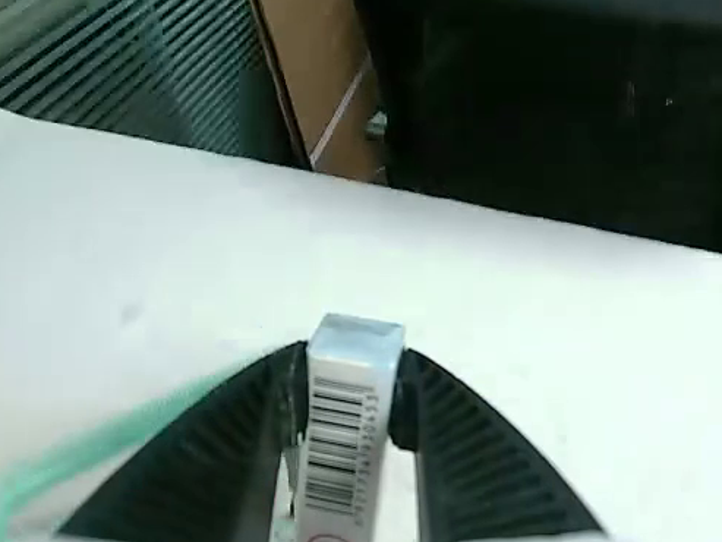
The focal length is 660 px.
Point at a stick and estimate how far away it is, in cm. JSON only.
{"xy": [339, 465], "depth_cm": 13.5}
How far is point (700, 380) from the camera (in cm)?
46.2
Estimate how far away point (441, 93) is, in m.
0.677
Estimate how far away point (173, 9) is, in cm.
112.1
